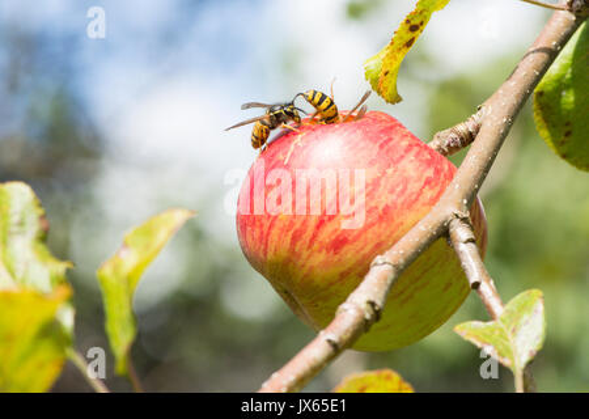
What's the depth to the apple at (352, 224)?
0.284 m

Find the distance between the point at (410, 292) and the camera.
0.291 m

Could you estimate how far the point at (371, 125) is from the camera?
0.308 m

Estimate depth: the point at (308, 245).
0.289 m

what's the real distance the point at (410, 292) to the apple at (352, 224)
0.027 m

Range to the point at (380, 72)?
0.313 m

